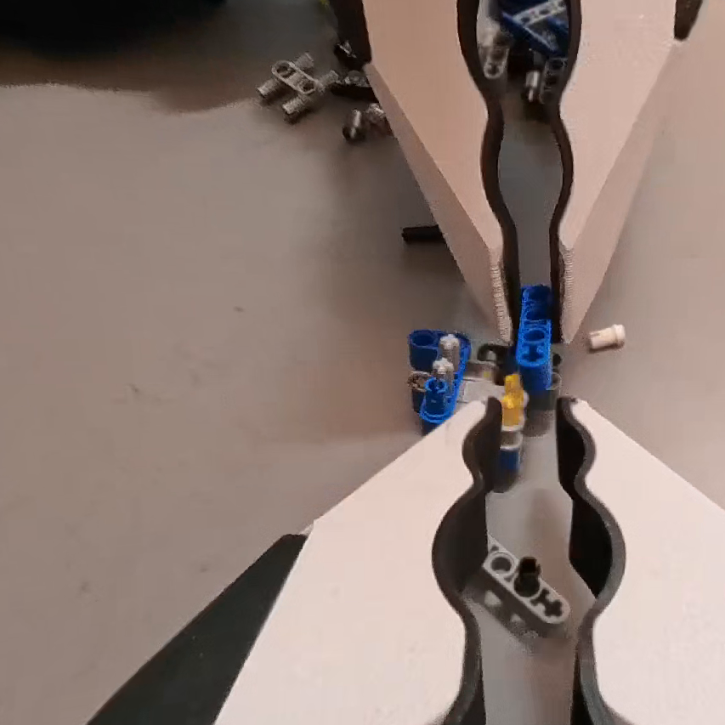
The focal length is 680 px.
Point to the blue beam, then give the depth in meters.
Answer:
[534, 333], 0.154 meters

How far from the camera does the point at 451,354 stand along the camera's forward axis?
18.2cm

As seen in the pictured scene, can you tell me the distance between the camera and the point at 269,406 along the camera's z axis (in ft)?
0.707

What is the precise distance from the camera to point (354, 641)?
0.077 meters

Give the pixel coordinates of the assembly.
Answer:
[489, 382]

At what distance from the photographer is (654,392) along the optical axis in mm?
178

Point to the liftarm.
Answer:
(521, 586)
